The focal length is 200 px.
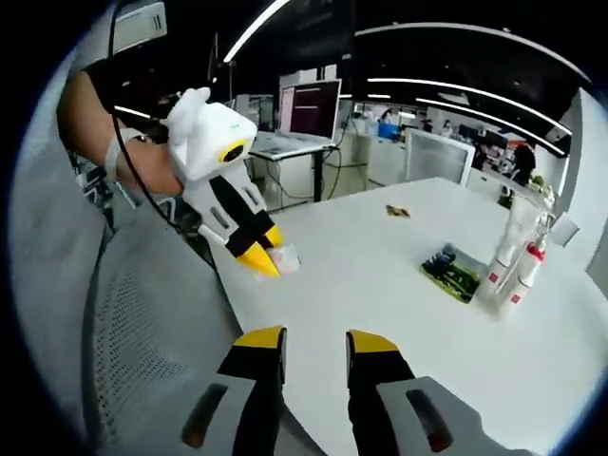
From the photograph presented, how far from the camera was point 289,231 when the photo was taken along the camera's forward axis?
0.415 m

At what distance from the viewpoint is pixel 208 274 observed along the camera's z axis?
28.4cm

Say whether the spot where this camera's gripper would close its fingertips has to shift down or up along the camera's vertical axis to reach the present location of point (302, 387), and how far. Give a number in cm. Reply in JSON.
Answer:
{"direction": "down", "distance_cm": 10.0}

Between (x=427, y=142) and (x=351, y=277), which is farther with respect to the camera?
(x=427, y=142)

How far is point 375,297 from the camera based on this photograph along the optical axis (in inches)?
10.79

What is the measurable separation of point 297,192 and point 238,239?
1.836 meters

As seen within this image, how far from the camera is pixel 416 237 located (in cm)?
41.4

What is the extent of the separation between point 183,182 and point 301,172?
1.802 meters

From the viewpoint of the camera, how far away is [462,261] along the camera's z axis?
0.332m

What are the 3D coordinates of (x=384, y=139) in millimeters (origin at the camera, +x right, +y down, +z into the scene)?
(949, -1390, 2475)

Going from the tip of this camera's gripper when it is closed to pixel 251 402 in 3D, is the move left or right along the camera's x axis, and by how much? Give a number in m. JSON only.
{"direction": "left", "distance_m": 0.032}

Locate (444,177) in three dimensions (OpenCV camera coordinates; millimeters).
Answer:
(780, -373, 1015)

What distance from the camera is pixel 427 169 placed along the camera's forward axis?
3.493 feet

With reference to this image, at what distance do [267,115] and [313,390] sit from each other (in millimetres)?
5442

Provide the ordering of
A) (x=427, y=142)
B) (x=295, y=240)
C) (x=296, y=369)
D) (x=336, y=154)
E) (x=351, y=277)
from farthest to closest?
(x=336, y=154) → (x=427, y=142) → (x=295, y=240) → (x=351, y=277) → (x=296, y=369)

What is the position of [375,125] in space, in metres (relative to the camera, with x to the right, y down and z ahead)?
(0.890, -1.694, 2.610)

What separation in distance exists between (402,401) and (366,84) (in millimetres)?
5952

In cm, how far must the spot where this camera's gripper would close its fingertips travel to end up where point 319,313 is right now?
13.2

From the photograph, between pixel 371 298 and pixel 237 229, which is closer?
pixel 237 229

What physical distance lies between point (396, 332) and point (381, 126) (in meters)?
2.978

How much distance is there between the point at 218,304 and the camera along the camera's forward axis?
0.254m

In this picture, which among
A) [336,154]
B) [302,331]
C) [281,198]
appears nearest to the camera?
[302,331]

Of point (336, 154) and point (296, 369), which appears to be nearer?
point (296, 369)

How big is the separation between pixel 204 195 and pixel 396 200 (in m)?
0.550

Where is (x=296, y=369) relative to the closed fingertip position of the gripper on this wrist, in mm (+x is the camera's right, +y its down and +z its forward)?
(-33, 88, 58)

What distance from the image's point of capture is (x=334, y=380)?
0.573 feet

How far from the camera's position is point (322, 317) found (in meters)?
0.246
